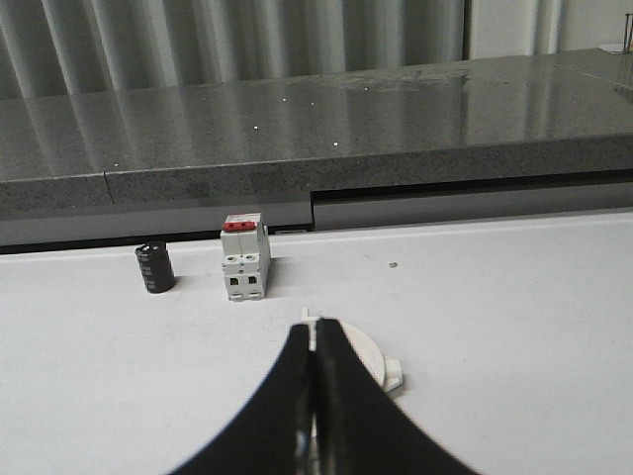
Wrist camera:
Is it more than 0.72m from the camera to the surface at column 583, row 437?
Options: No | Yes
No

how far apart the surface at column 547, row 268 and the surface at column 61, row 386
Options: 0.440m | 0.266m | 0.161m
0.440m

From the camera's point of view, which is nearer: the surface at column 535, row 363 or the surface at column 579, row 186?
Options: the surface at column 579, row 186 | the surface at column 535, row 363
the surface at column 535, row 363

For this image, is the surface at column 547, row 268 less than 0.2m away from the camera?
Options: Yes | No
No

